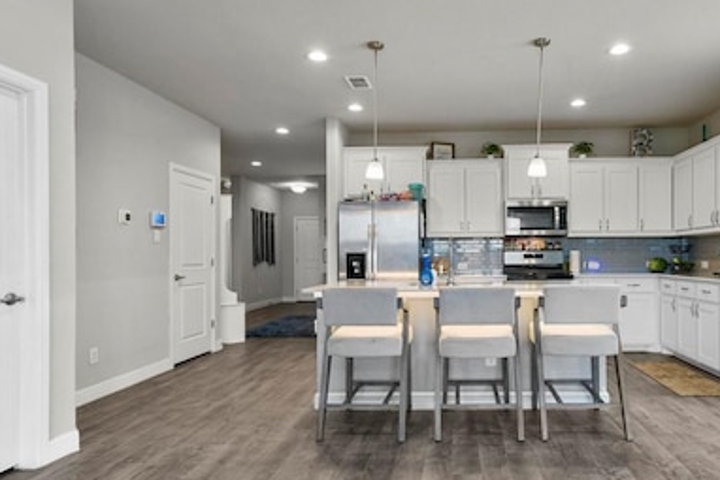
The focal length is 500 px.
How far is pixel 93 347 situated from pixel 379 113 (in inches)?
138

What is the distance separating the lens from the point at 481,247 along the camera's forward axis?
6103 mm

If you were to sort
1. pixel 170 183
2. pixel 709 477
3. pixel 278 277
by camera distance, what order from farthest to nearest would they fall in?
pixel 278 277, pixel 170 183, pixel 709 477

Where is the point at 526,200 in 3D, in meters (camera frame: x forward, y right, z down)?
(5.73, 1.99, -0.46)

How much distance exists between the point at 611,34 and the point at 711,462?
9.45ft

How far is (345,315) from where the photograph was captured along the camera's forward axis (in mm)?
3151

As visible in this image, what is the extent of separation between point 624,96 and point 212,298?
16.7 feet

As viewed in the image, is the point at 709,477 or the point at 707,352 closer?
the point at 709,477

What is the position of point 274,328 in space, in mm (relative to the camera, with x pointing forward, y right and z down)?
(7992, -1231, 1367)

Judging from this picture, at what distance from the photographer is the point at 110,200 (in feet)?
15.4

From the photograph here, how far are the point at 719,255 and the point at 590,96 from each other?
2.28 meters

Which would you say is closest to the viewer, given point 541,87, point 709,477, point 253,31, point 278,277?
point 709,477

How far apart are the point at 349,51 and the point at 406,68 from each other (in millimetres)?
543

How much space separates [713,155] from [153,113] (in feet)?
18.0

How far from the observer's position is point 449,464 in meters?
2.68

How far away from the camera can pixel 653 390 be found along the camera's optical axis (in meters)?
3.83

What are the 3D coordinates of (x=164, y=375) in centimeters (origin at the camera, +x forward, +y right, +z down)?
(523, -182, 132)

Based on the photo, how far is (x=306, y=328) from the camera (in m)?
7.96

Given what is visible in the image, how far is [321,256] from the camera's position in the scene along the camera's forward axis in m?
12.1

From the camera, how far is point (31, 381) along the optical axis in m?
3.00

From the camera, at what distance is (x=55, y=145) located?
10.4ft

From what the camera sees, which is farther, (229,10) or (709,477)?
(229,10)

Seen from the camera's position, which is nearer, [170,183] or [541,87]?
[541,87]
